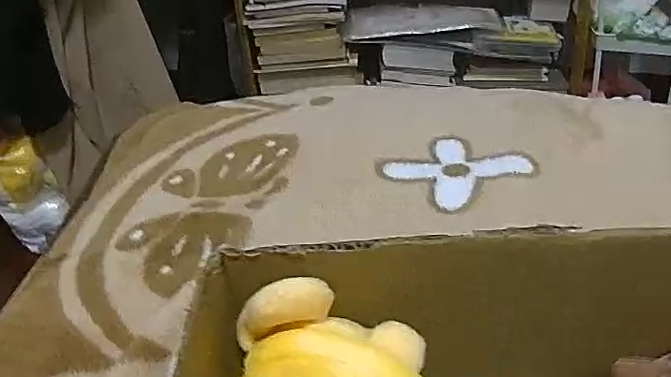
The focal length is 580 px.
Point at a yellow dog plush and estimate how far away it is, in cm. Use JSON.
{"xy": [333, 369], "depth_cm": 17.6}
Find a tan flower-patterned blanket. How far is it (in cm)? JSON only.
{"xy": [193, 183], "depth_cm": 45.6}
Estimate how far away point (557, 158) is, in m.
0.413
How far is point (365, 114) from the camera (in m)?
0.500
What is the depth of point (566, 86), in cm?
111.4
